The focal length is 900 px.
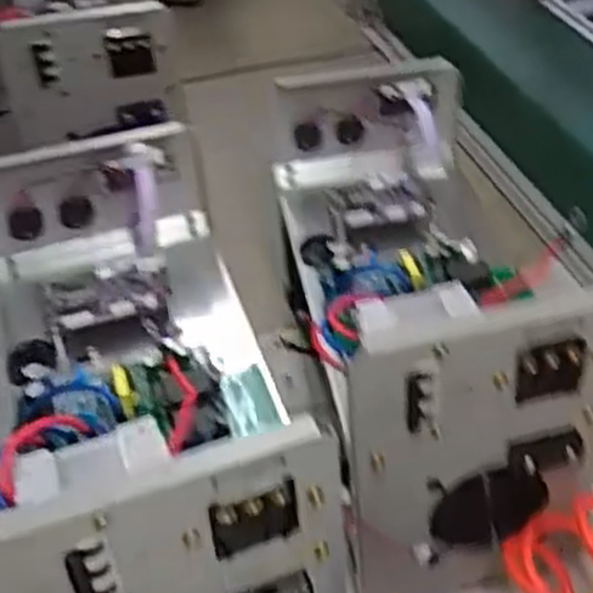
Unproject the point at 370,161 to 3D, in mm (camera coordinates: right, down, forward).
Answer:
(73, -134, 877)

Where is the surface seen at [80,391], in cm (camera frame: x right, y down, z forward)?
(-13.9, 6.0, 62.9)

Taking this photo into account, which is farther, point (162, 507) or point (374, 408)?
point (374, 408)

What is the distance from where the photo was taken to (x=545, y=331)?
558 mm

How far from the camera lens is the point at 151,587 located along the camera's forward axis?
1.731ft

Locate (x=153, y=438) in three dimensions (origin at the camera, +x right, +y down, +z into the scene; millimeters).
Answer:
(-76, 75, 520)

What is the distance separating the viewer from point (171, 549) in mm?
512

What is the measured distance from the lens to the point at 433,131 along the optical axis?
84.4cm

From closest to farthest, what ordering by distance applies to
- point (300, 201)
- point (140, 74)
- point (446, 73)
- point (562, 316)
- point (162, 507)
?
1. point (162, 507)
2. point (562, 316)
3. point (446, 73)
4. point (300, 201)
5. point (140, 74)

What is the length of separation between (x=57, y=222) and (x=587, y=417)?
1.455 ft

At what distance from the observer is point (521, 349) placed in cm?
56.3

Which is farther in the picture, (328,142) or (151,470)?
(328,142)

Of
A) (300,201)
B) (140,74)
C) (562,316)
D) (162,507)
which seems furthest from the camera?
(140,74)

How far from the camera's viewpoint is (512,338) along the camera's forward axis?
1.826 ft

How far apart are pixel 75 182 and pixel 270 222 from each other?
488 mm

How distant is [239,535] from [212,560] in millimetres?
23

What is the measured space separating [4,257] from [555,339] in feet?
1.499

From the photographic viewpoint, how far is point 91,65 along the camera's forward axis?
983mm

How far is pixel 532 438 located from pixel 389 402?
0.369ft

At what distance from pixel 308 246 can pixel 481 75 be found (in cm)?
62.5

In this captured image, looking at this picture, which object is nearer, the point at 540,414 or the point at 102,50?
the point at 540,414

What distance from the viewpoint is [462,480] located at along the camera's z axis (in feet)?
2.053

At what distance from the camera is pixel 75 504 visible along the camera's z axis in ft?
1.584
